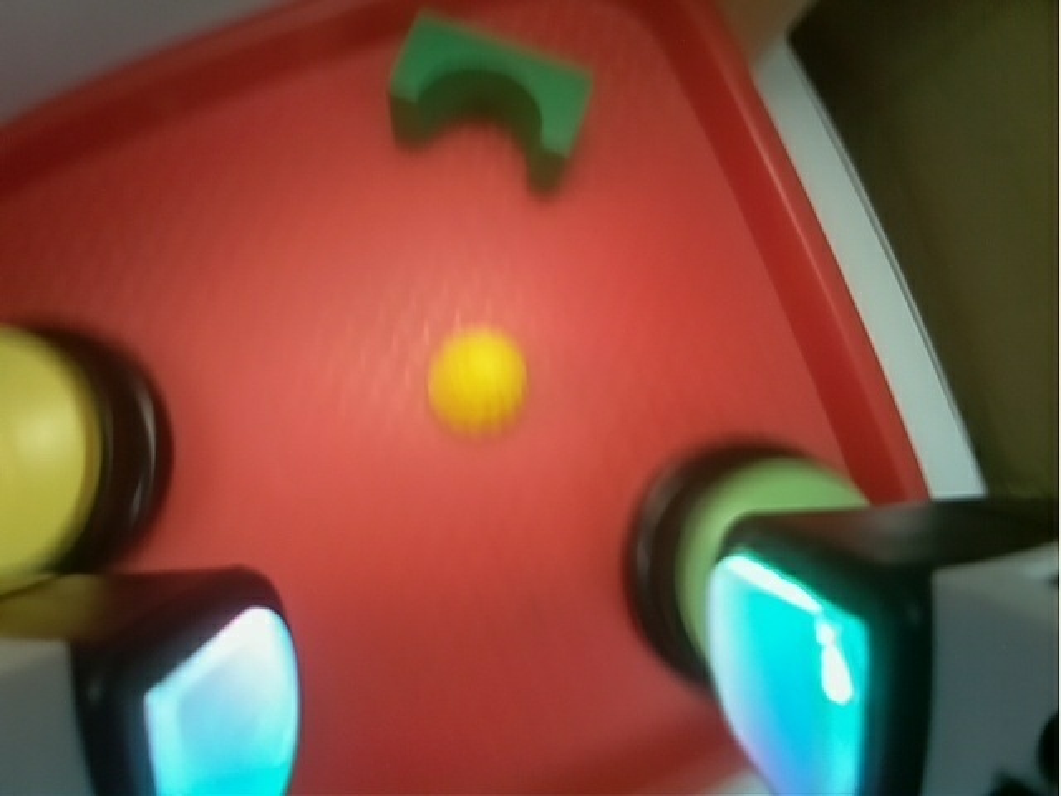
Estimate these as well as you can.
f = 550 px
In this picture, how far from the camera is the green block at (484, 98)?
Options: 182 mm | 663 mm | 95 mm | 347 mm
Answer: 182 mm
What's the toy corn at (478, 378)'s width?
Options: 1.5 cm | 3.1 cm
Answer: 3.1 cm
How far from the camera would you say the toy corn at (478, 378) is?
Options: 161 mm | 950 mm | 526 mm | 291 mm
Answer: 161 mm
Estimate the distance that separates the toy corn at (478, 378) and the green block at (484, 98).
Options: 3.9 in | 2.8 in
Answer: 3.9 in
